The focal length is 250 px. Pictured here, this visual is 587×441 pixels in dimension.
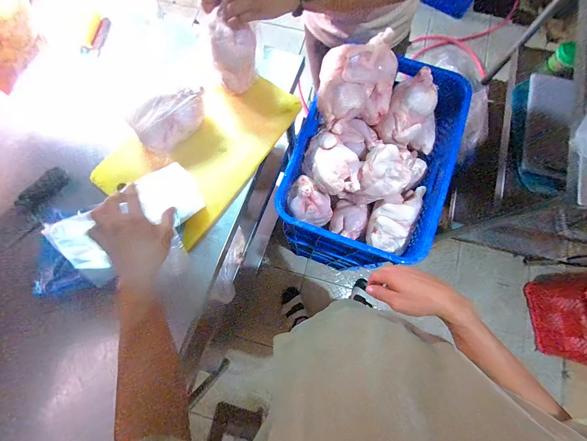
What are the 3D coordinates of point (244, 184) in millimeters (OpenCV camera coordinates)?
(-116, -84, 602)

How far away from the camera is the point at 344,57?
55.9cm

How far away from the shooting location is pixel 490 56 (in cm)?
172.2

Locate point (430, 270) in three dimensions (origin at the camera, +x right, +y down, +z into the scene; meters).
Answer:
(0.870, 0.317, 1.616)

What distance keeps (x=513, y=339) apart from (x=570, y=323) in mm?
311

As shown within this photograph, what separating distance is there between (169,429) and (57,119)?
79.2cm

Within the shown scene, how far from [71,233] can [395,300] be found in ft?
1.921

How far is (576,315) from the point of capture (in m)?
1.233

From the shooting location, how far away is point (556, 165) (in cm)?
83.7

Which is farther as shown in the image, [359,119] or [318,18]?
[318,18]

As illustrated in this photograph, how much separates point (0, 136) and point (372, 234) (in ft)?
3.275

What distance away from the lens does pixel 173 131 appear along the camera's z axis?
1.772ft

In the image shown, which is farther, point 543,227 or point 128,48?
point 543,227

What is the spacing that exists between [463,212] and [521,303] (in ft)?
2.197

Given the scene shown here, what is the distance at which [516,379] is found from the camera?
335mm

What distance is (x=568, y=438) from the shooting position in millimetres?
197

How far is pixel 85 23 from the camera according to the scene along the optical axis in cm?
71.3

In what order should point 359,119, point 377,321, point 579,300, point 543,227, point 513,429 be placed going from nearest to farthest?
point 513,429 < point 377,321 < point 359,119 < point 543,227 < point 579,300

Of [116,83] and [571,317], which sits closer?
[116,83]

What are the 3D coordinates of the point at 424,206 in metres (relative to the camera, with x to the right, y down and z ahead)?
(0.325, -0.036, 0.632)

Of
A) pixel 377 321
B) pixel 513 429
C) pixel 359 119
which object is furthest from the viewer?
pixel 359 119

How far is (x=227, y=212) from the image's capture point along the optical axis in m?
0.585

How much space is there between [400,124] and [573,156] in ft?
1.575
